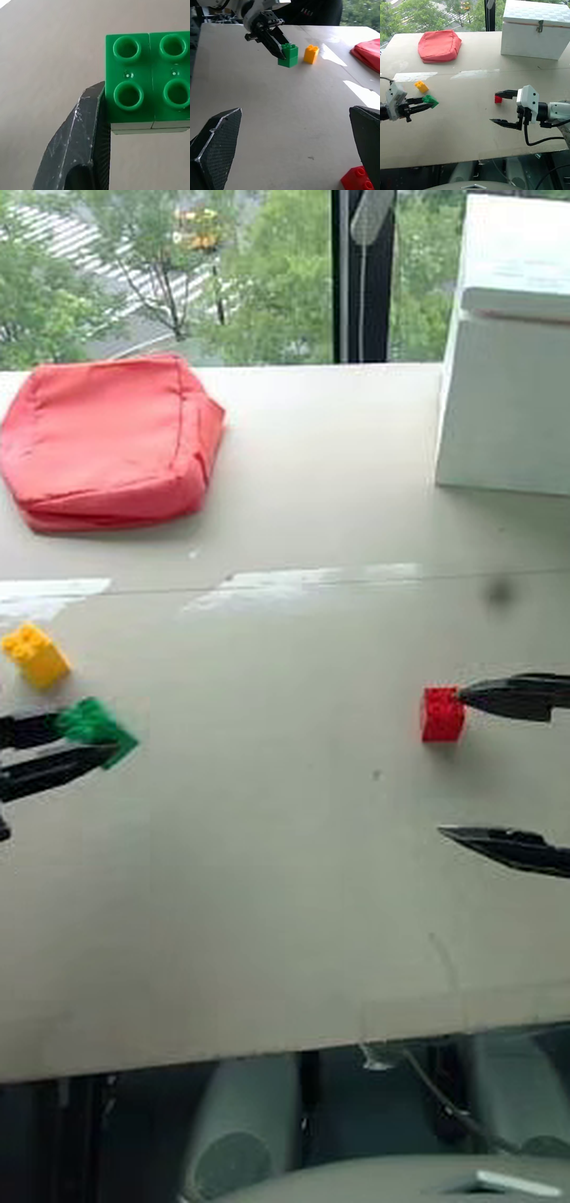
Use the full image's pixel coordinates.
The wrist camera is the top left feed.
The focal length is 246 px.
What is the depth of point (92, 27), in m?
0.200
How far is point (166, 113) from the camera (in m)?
0.083
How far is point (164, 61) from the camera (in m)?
0.088
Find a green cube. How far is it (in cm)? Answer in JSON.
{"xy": [152, 81], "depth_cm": 8.6}
